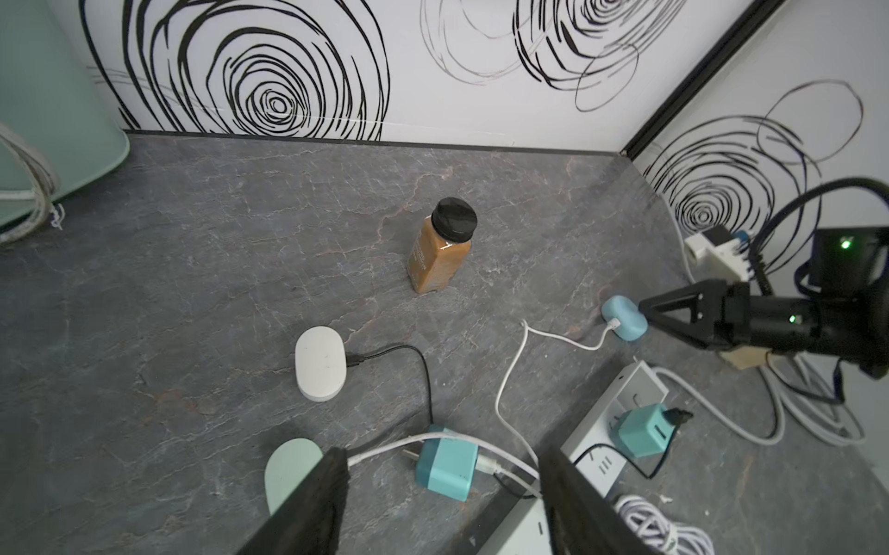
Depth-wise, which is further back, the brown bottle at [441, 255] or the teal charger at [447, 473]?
the brown bottle
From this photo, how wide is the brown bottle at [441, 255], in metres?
0.050m
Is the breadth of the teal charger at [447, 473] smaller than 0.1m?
yes
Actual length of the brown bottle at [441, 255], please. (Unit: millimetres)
109mm
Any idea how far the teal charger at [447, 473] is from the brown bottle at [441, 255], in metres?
0.176m
